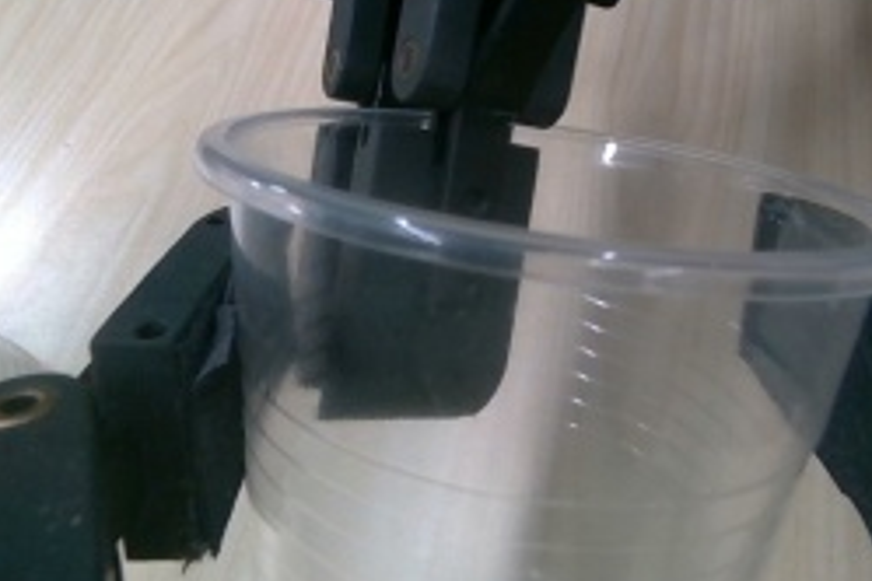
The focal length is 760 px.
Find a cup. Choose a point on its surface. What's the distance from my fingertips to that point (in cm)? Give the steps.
Where the fingertips would meet: at (510, 250), depth ≈ 11.4 cm
Cup: at (551, 313), depth ≈ 5.9 cm
Forward = object depth - fingertip depth = 5.9 - 11.4 = -5.5 cm
Right of the fingertips ≈ -0.1 cm
Down from the fingertips ≈ 0.1 cm
Total distance = √(forward² + right² + down²) = √((-5.5)² + (-0.1)² + 0.1²) = 5.5 cm
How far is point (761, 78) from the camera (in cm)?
21.3
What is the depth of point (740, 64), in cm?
21.8
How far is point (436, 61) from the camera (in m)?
0.11
